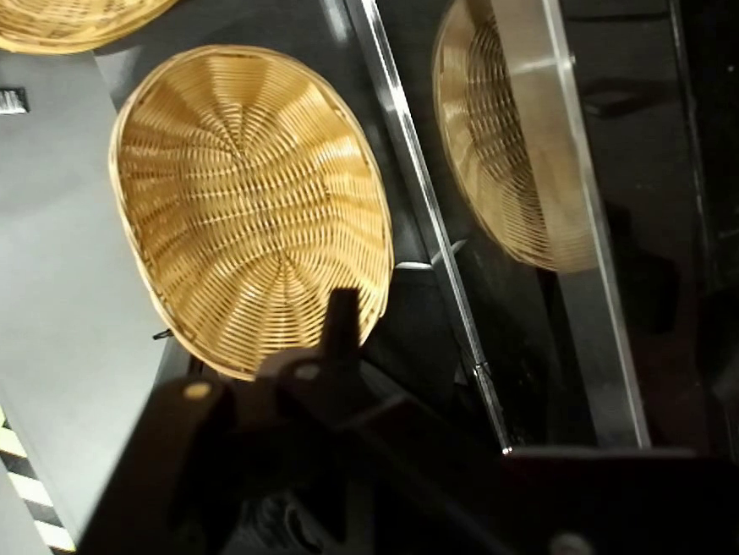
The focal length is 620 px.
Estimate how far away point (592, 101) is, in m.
0.145
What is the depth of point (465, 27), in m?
0.393
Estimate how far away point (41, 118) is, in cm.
123.4
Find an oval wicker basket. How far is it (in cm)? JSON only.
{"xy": [249, 209], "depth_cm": 44.8}
